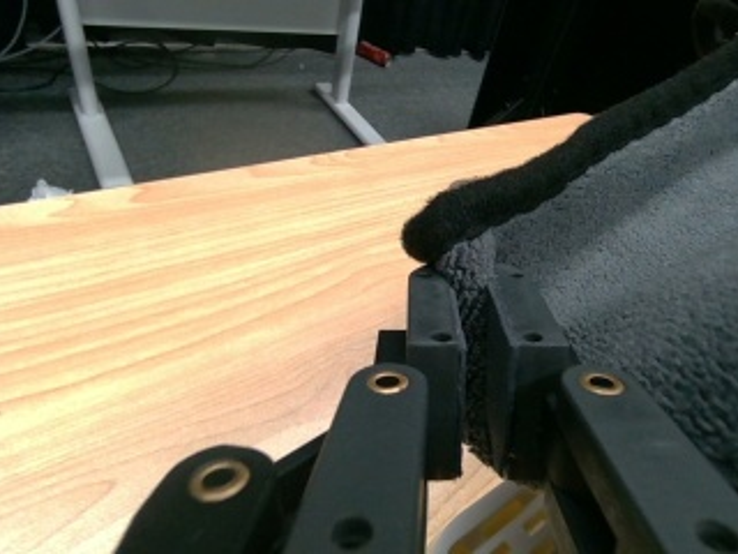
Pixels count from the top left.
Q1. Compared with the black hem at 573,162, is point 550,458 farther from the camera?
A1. No.

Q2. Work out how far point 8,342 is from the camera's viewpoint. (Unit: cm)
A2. 22.9 cm from the camera.

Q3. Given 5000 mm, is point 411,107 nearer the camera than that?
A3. Yes.

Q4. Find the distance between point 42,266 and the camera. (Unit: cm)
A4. Close to 26.1 cm.

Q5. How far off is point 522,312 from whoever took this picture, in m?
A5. 0.084 m from the camera.

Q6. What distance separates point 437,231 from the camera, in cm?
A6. Roughly 10.7 cm from the viewpoint.

